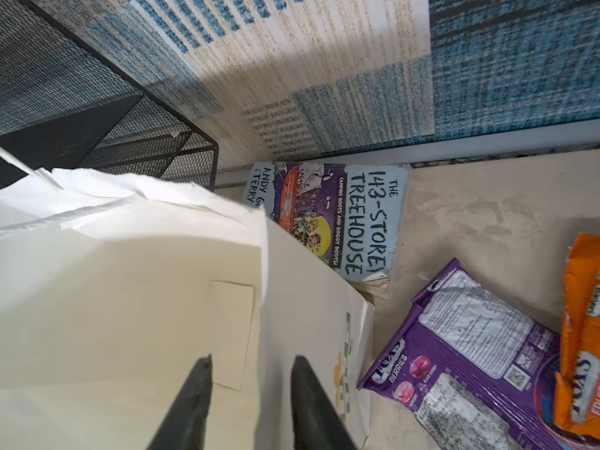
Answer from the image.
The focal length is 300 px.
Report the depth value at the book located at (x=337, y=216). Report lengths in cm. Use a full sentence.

The distance between the lens and the book located at (x=337, y=216) is 33.8 cm.

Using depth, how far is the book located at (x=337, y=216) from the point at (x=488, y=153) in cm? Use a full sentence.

The estimated distance from the point at (x=488, y=153) to the book located at (x=337, y=216) is 16.3 cm.

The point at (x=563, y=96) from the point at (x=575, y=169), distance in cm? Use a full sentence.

The Euclidean distance from the point at (x=563, y=96) to the point at (x=575, y=169) measures 6.3 cm.

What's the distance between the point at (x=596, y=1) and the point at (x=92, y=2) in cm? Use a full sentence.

Measured in 3D, the distance from the point at (x=596, y=1) to the point at (x=92, y=2) is 37.4 cm.

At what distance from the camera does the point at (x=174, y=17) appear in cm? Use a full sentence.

The point at (x=174, y=17) has a depth from the camera of 23.6 cm.

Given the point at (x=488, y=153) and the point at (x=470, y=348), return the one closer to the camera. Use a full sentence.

For the point at (x=488, y=153) versus the point at (x=470, y=348), closer to the camera is the point at (x=470, y=348).

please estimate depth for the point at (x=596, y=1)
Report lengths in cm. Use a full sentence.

Along the camera's viewing axis, the point at (x=596, y=1) is 22.7 cm out.

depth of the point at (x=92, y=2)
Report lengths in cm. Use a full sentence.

The point at (x=92, y=2) appears at a camera distance of 22.2 cm.

